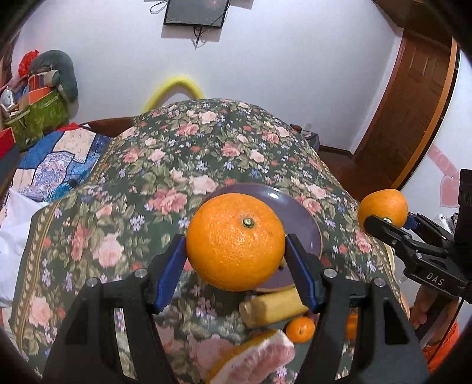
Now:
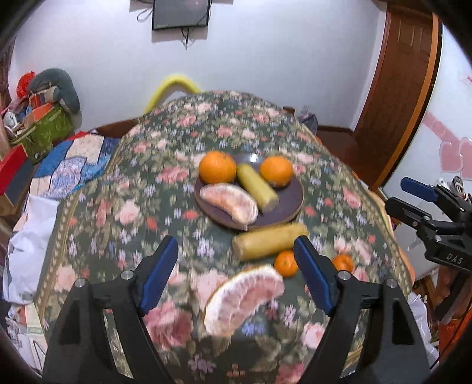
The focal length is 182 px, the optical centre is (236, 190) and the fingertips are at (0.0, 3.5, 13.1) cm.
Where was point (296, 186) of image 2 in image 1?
[312, 230]
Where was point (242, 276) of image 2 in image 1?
[252, 349]
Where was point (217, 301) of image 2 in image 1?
[224, 377]
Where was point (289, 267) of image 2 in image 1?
[305, 335]
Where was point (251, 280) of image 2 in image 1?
[261, 352]
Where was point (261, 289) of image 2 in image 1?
[272, 360]
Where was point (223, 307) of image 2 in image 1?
[229, 381]
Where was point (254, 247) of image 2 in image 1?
[265, 314]
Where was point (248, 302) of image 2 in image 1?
[257, 374]
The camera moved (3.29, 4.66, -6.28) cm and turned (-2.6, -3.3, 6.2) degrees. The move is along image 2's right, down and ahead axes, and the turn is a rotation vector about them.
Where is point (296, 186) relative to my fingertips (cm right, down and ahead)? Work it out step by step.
Match in image 1: (312, 230)
Lens distortion: too large to triangulate
Estimated depth ≈ 32.2 cm
Right of the camera ≈ 10.9 cm
Down from the camera ≈ -0.7 cm
Offset = (right, down, depth) − fingertips = (10.9, -0.7, 32.2) − (0.0, 3.5, 13.1) = (10.9, -4.2, 19.1) cm
Would the fingertips close on that exact spot? no
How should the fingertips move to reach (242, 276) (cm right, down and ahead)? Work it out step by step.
Match in image 1: (252, 349)
Lens distortion: too large to triangulate
Estimated depth ≈ 19.4 cm
Right of the camera ≈ 0.6 cm
Down from the camera ≈ 10.0 cm
Offset = (right, down, depth) − fingertips = (0.6, 10.0, 19.4) − (0.0, 3.5, 13.1) = (0.6, 6.5, 6.3) cm
Would the fingertips close on that exact spot? no
